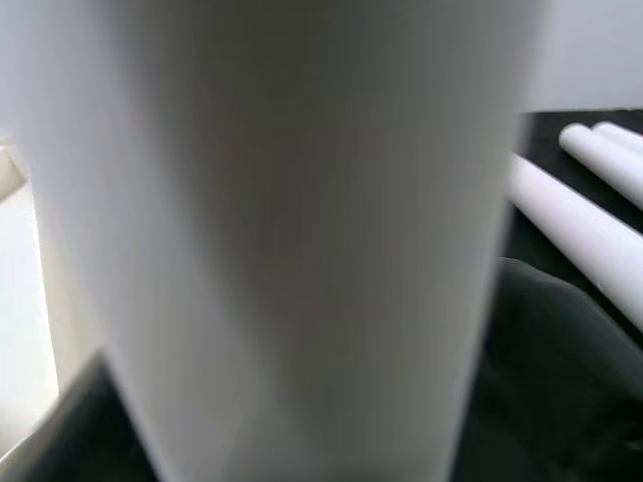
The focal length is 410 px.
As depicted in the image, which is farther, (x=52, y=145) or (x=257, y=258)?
(x=52, y=145)

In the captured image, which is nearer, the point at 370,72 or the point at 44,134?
the point at 370,72

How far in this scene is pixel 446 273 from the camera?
0.056 meters

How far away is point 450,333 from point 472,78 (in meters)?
0.045

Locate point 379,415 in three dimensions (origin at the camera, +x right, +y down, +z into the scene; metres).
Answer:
(0.009, 0.025, 0.057)

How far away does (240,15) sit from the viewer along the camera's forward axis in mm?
35

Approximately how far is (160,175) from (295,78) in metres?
0.018

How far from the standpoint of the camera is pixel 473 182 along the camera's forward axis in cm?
7.5

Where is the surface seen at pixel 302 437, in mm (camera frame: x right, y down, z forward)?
(-2, 30, 60)

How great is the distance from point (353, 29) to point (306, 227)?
1.9 centimetres

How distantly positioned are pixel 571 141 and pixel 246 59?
495 millimetres

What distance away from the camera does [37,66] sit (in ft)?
0.229

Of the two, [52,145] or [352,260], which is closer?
[352,260]

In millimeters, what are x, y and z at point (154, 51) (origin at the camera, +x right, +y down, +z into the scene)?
(-16, -18, 39)

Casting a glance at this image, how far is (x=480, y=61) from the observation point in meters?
0.080

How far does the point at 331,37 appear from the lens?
36 mm

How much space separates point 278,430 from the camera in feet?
0.191

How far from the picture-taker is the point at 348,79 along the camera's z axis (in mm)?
38

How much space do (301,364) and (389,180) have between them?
0.082 ft

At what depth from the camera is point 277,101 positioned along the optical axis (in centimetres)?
3.7

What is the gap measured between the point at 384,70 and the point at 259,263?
0.078 feet
